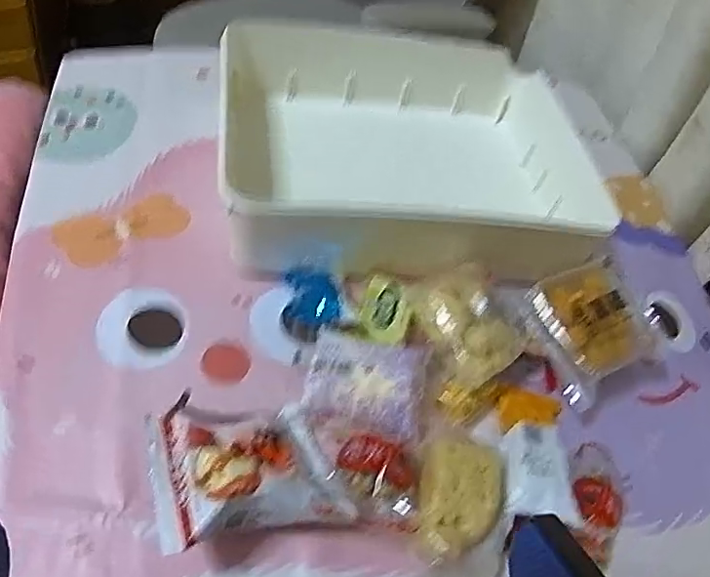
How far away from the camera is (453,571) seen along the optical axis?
1.166 feet

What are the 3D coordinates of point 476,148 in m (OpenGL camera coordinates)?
(0.130, 0.146, -0.613)

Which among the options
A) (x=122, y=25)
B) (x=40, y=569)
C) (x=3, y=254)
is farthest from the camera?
(x=122, y=25)

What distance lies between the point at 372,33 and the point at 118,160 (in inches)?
10.64

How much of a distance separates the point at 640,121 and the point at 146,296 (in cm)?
61.3

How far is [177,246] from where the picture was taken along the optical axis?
465 millimetres

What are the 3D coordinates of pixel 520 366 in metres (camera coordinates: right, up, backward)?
(0.132, -0.059, -0.461)

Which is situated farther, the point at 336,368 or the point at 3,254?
the point at 3,254

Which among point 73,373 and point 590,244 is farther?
point 590,244

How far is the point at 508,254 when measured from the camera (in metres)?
0.466

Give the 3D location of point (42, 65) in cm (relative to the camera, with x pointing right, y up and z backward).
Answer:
(-77.3, 59.7, -132.2)

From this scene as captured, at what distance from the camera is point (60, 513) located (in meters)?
0.325

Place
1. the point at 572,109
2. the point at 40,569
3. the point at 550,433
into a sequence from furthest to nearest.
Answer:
the point at 572,109 → the point at 550,433 → the point at 40,569

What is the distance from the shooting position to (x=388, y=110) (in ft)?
2.030

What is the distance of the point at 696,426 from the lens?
469mm

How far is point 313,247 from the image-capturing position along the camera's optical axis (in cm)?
43.3

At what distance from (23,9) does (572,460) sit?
1.426 meters

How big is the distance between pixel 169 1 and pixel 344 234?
5.121 ft

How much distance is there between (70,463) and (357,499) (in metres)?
0.186

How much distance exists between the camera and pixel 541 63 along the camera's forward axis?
0.853 meters

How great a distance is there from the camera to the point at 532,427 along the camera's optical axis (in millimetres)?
396

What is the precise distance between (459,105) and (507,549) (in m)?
0.454
